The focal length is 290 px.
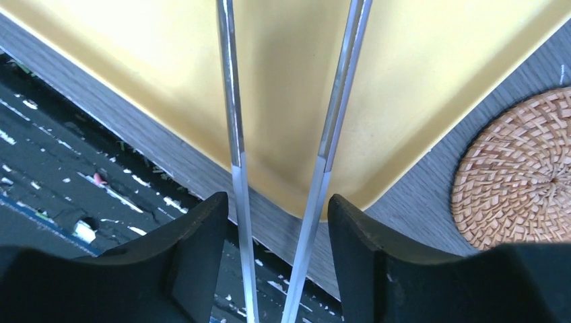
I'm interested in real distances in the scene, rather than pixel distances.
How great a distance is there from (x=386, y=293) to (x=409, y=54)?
11.1 cm

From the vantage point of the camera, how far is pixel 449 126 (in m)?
0.14

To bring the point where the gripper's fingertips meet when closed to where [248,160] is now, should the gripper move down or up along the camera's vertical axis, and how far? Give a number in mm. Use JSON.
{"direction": "up", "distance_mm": 20}

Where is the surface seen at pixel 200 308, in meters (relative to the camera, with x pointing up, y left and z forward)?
(-0.052, 0.029, 0.104)

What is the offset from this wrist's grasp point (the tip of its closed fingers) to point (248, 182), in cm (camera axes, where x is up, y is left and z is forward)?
(0.9, 1.5, 0.2)

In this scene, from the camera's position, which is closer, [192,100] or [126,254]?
[126,254]

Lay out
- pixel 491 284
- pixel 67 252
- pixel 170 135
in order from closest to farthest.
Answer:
pixel 491 284, pixel 170 135, pixel 67 252

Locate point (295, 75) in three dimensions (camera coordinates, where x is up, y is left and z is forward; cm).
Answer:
(4.3, -0.7, 13.8)

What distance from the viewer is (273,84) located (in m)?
0.14

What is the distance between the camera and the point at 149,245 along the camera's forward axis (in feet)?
0.27

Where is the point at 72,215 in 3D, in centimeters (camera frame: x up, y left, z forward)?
(-2.9, 12.2, 16.8)

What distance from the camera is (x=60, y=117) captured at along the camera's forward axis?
148mm

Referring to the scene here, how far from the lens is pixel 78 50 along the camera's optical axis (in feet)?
0.42

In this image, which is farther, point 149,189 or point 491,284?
point 149,189

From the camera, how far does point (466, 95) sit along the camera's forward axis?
5.48 inches

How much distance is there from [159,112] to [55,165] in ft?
0.24

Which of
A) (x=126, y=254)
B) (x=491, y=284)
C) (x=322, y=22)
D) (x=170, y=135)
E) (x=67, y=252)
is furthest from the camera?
(x=67, y=252)

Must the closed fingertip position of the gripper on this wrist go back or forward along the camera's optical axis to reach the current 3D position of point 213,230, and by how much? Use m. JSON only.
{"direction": "back", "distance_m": 0.028}

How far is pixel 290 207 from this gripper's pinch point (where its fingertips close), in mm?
14

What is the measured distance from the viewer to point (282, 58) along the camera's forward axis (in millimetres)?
135

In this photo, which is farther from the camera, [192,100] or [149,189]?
[149,189]

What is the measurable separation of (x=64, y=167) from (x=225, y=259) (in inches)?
4.10

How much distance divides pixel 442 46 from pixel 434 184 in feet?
0.24

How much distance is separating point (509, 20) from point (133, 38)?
17.0 centimetres

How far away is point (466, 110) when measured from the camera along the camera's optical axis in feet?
0.44

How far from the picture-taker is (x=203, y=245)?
0.351 feet

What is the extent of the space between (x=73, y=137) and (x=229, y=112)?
0.285ft
